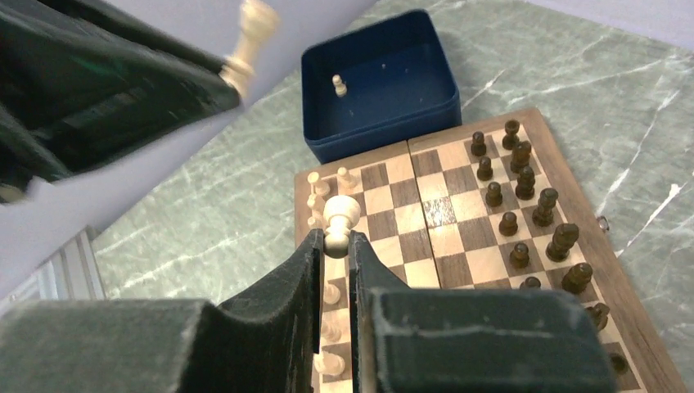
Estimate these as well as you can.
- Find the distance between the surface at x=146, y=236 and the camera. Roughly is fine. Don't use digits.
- fifty-one centimetres
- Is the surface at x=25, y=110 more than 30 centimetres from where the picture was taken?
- no
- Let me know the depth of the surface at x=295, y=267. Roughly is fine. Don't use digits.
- ten centimetres
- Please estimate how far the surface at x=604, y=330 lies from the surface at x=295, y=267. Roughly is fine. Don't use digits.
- twenty-eight centimetres
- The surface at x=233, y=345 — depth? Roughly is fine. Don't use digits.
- four centimetres
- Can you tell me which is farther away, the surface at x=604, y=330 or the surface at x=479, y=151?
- the surface at x=479, y=151
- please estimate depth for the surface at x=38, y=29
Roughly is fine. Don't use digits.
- twelve centimetres
